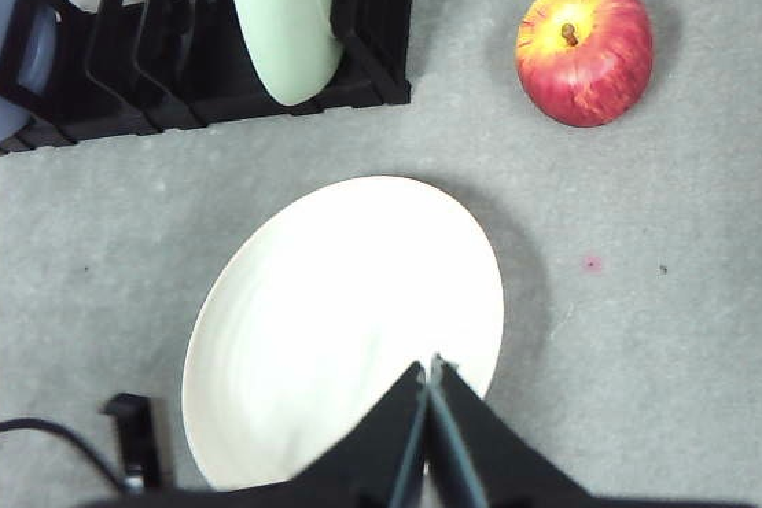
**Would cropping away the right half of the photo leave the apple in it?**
No.

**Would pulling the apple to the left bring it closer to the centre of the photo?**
Yes.

